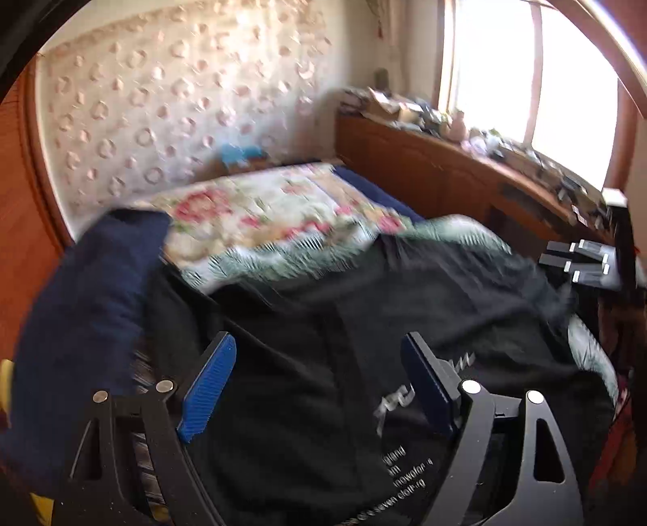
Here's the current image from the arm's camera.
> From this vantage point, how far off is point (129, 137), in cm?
Roughly 113.6 centimetres
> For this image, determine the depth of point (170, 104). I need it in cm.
Roughly 116.1 centimetres
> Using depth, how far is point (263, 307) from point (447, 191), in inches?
Roughly 53.6 inches
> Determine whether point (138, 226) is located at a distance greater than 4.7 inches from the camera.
Yes
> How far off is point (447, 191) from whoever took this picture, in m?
Roughly 1.226 metres
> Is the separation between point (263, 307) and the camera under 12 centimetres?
No
